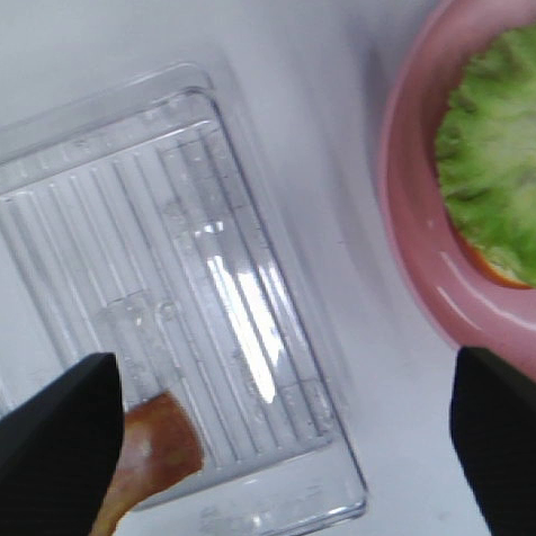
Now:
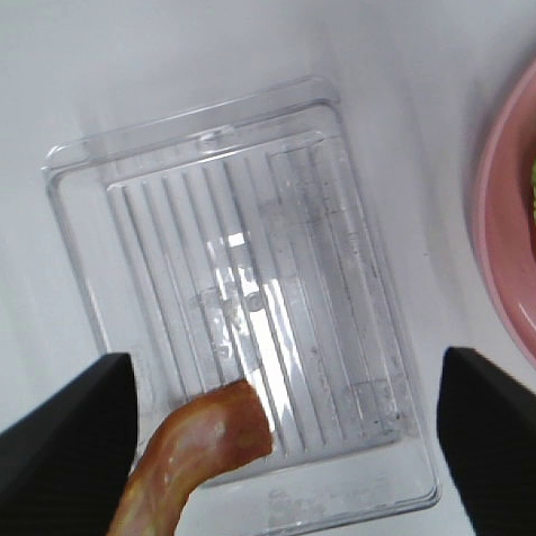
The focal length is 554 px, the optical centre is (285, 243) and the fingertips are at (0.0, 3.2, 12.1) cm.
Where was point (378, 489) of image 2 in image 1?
[310, 499]
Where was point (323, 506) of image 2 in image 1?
[253, 523]
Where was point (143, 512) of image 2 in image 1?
out of view
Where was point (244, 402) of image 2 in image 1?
[167, 417]
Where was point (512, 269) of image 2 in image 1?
[428, 249]
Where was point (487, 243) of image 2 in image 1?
[394, 226]
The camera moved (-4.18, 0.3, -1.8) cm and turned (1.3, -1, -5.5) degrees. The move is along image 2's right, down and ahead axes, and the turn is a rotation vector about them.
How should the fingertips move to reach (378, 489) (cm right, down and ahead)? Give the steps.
Same point in image 1: (310, 499)
Lens distortion: small
Corrected for the turn = (310, 499) rotated by (-1.3, 1, 5.5) degrees = (294, 516)
Parallax in x = 294 - 378 = -84 px
Pixels from centre = 294 - 285 = 9 px
Depth = (focal length · move right - pixels from centre · move ahead) / parallax = (554 · (-4.18) - 9 · (-1.8)) / (-84) = (-2315.72 - (-16.2)) / (-84) = -2299.52 / (-84) = 27.4 cm
Right of the camera ≈ 4.6 cm
Down from the camera ≈ 12.0 cm
Offset = (right, down, depth) - fingertips = (4.6, 12.0, 27.4) - (0.0, 3.2, 12.1) = (4.6, 8.8, 15.3) cm
Between the fingers? no
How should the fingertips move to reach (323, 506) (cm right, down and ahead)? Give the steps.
Same point in image 1: (253, 523)
Lens distortion: small
Corrected for the turn = (253, 523) rotated by (-1.3, 1, 5.5) degrees = (235, 535)
Parallax in x = 235 - 323 = -88 px
Pixels from centre = 235 - 285 = -50 px
Depth = (focal length · move right - pixels from centre · move ahead) / parallax = (554 · (-4.18) - (-50) · (-1.8)) / (-88) = (-2315.72 - 90) / (-88) = -2405.72 / (-88) = 27.3 cm
Right of the camera ≈ 1.9 cm
Down from the camera ≈ 12.8 cm
Offset = (right, down, depth) - fingertips = (1.9, 12.8, 27.3) - (0.0, 3.2, 12.1) = (1.9, 9.6, 15.2) cm
Between the fingers? no
